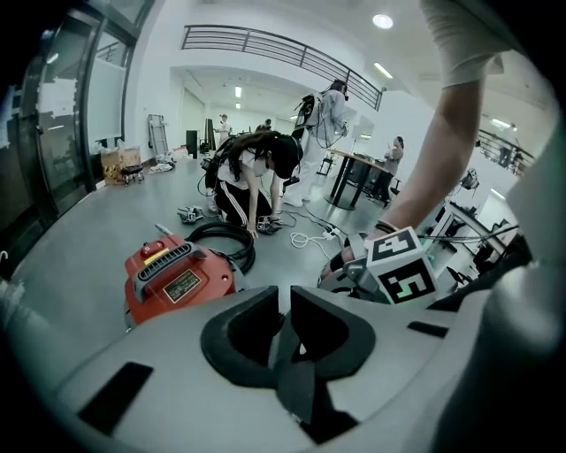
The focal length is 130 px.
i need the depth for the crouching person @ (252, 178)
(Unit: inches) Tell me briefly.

The crouching person @ (252, 178) sits 33 in from the camera.

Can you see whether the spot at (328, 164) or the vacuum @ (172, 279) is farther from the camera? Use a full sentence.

Between the spot at (328, 164) and the vacuum @ (172, 279), the greater distance from the camera belongs to the spot at (328, 164).

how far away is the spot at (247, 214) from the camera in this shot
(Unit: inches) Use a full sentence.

The spot at (247, 214) appears at a camera distance of 40 in.

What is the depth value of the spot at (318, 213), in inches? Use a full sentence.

In this image, the depth of the spot at (318, 213) is roughly 63 in.

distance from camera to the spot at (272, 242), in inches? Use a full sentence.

The distance between the lens and the spot at (272, 242) is 40 in.

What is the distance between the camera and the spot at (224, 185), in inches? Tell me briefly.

The spot at (224, 185) is at a depth of 36 in.

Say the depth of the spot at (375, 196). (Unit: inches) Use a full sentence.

Measured from the camera, the spot at (375, 196) is 132 in away.

